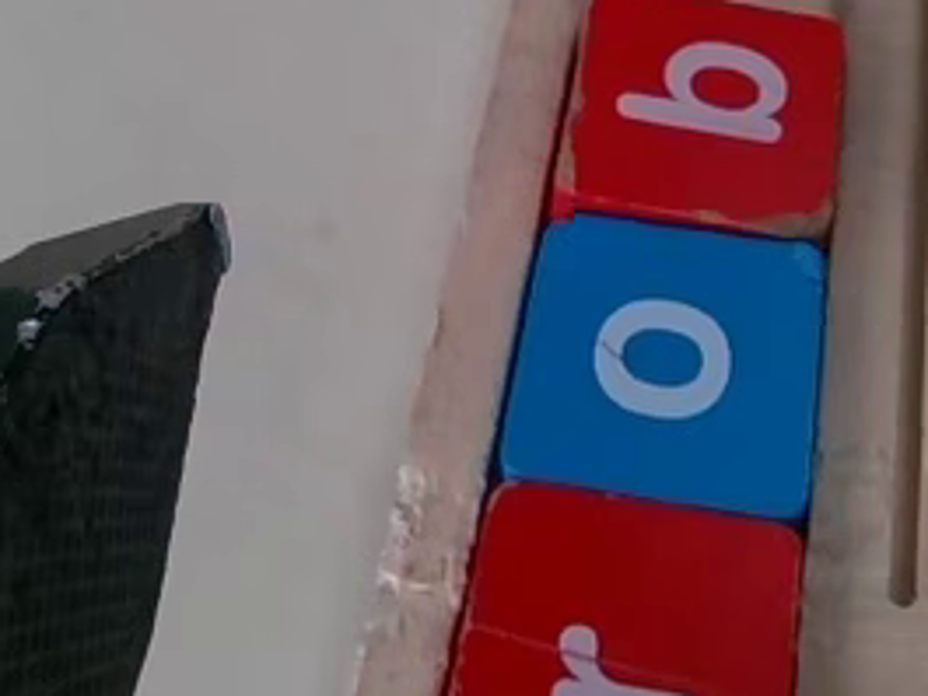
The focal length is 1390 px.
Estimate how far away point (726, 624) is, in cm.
12.6
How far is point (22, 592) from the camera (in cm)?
6.8
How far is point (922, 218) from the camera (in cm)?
15.7
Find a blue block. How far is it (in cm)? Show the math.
Position in the image: (670, 341)
Edges: (518, 342), (817, 384)
Size in the image = √((817 − 518)² + (384 − 342)²) = 302 px
Real size ≈ 3.0 cm
Distance from the camera = focal length × real size ÷ size in the image = 1390 × 3.0 ÷ 302 = 13.8 cm
